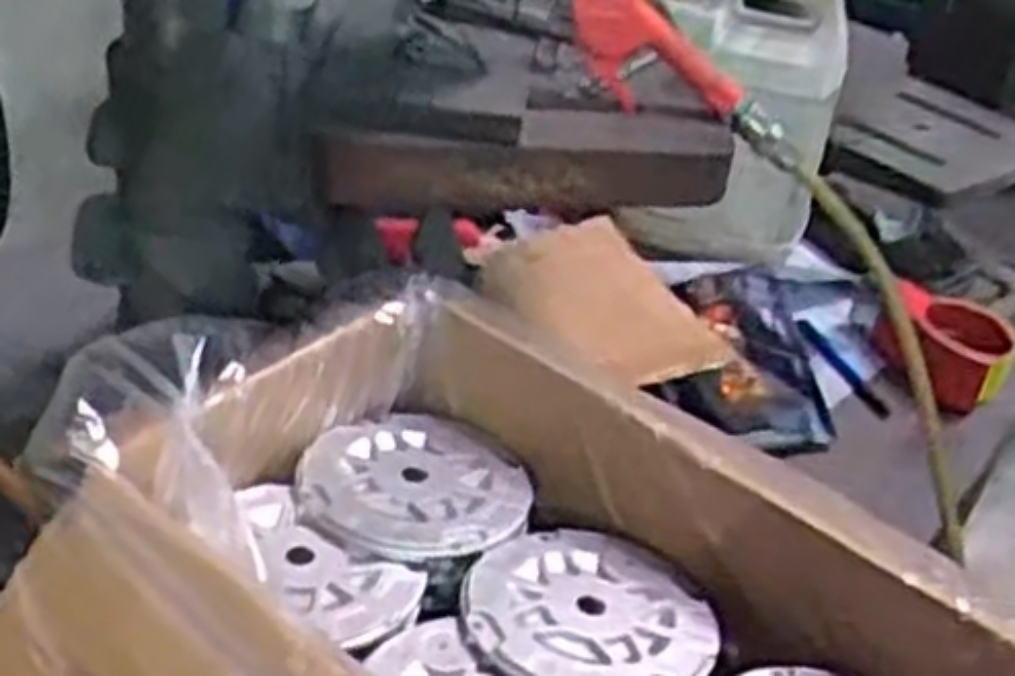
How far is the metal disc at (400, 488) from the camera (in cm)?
83.3
